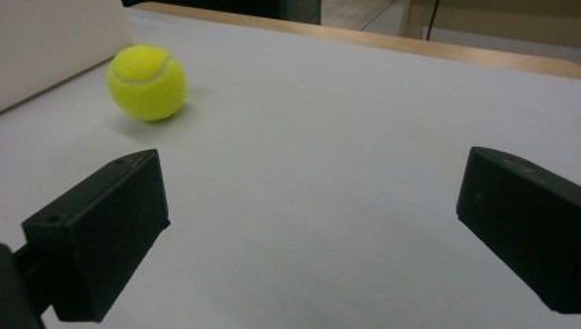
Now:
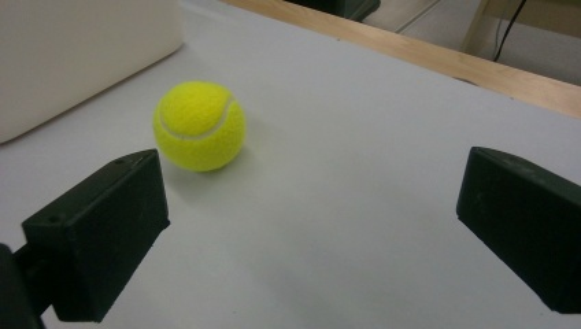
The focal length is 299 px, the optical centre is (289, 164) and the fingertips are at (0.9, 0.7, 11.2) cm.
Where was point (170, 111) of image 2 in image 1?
[120, 64]
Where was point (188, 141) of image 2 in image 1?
[137, 86]
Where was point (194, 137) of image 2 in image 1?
[142, 82]
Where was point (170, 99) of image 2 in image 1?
[120, 56]
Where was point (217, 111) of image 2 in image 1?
[159, 62]
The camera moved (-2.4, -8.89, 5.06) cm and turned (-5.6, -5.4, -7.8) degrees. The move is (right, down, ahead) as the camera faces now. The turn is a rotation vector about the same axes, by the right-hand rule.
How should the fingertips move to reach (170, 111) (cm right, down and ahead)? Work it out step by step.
In image 1: (120, 64)
Lens distortion: small
With the camera's turn undone = (120, 64) rotated by (5.6, 5.4, 7.8) degrees = (166, 15)
Shift in y = 15 - 111 = -96 px
Pixels from centre = 15 - 164 = -149 px
Depth = (focal length * move down - pixels from centre * move ahead) / shift = (299 * (-8.89) - (-149) * 5.06) / (-96) = (-2658.11 - (-753.94)) / (-96) = -1904.17 / (-96) = 19.8 cm
Right of the camera = (x - centre x) * depth / focal length = (170 - 289) * 19.8 / 299 = -7.9 cm
Down from the camera = (y - centre y) * depth / focal length = (111 - 164) * 19.8 / 299 = -3.5 cm
Offset = (right, down, depth) - fingertips = (-7.9, -3.5, 19.8) - (0.9, 0.7, 11.2) = (-8.8, -4.2, 8.6) cm
Is that point where the fingertips would close? no
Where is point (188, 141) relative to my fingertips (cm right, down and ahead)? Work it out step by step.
In image 1: (137, 86)
Lens distortion: small
With the camera's turn undone = (137, 86) rotated by (5.6, 5.4, 7.8) degrees = (180, 40)
Shift in y = 40 - 141 = -101 px
Pixels from centre = 40 - 164 = -124 px
Depth = (focal length * move down - pixels from centre * move ahead) / shift = (299 * (-8.89) - (-124) * 5.06) / (-101) = (-2658.11 - (-627.44)) / (-101) = -2030.67 / (-101) = 20.1 cm
Right of the camera = (x - centre x) * depth / focal length = (188 - 289) * 20.1 / 299 = -6.8 cm
Down from the camera = (y - centre y) * depth / focal length = (141 - 164) * 20.1 / 299 = -1.5 cm
Offset = (right, down, depth) - fingertips = (-6.8, -1.5, 20.1) - (0.9, 0.7, 11.2) = (-7.7, -2.2, 8.9) cm
Is that point where the fingertips would close? no
